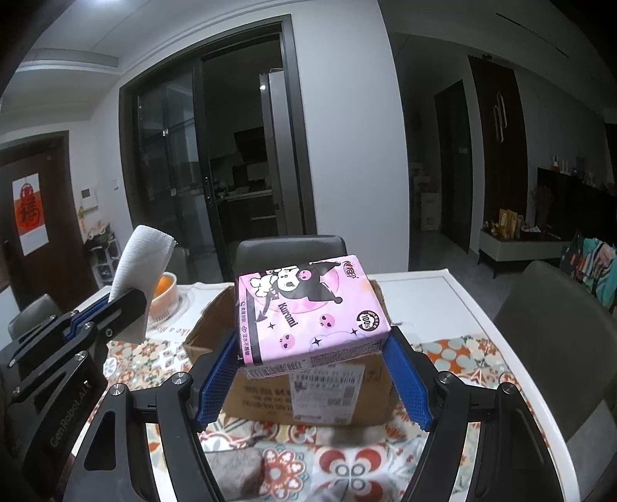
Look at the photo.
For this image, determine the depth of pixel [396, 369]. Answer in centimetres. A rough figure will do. About 9 centimetres from the camera.
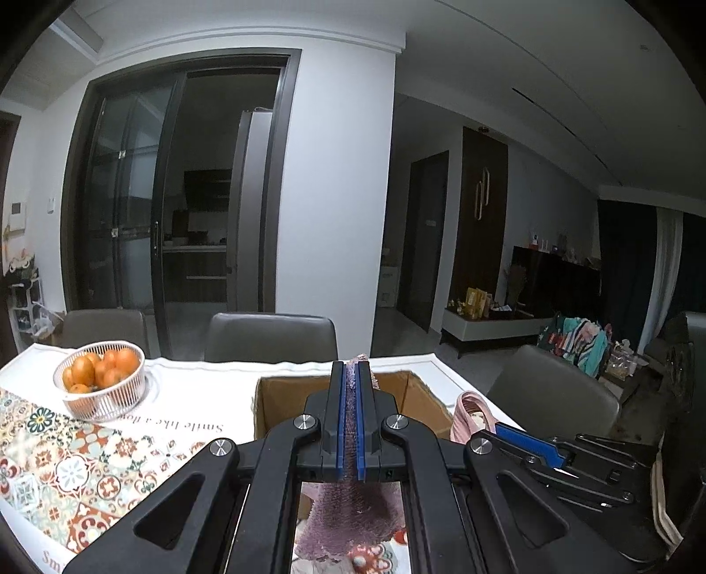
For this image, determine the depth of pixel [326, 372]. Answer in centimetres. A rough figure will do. About 67 centimetres from the camera.
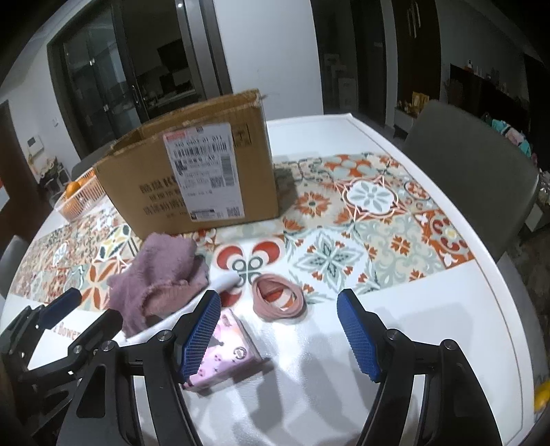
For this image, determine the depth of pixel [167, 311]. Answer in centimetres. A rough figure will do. About 16 centimetres from the camera.
